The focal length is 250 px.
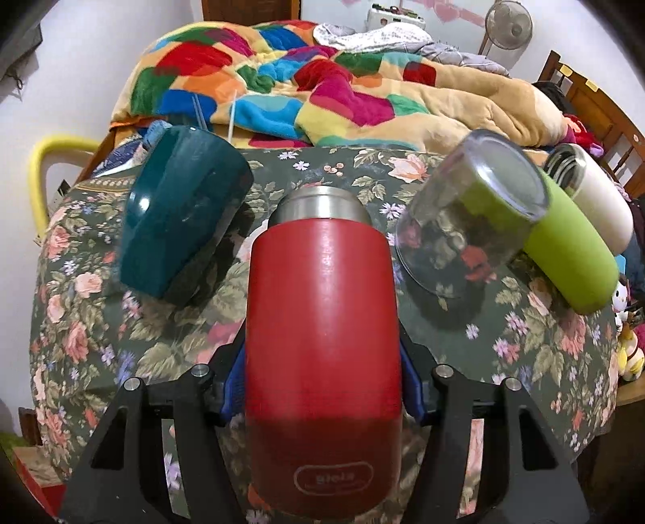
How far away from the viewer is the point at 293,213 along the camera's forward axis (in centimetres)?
9.7

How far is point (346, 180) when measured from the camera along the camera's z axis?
0.18 m

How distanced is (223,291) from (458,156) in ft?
0.48

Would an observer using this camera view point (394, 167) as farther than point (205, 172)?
Yes

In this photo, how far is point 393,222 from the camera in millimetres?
165

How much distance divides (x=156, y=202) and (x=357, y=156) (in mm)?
154

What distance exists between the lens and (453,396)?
61mm

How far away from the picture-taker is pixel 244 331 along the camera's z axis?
0.10 metres

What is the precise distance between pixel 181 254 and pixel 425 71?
65.9 cm

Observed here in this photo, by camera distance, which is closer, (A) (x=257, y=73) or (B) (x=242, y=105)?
(B) (x=242, y=105)

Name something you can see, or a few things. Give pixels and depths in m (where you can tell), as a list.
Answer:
- dark teal cup [182,214]: 0.102 m
- white flask [597,206]
- green flask [564,246]
- floral cloth [121,315]: 0.130 m
- clear glass [464,218]
- red flask [323,323]: 0.076 m

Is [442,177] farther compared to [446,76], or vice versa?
[446,76]

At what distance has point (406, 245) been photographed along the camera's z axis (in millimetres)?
145

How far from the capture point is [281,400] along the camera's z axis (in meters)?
0.07

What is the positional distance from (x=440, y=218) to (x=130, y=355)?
8.07 inches

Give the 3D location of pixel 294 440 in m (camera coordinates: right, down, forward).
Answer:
(-0.009, 0.057, 0.063)

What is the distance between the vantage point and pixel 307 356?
0.239 ft

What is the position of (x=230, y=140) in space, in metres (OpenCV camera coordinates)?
(-0.150, -0.193, 0.350)
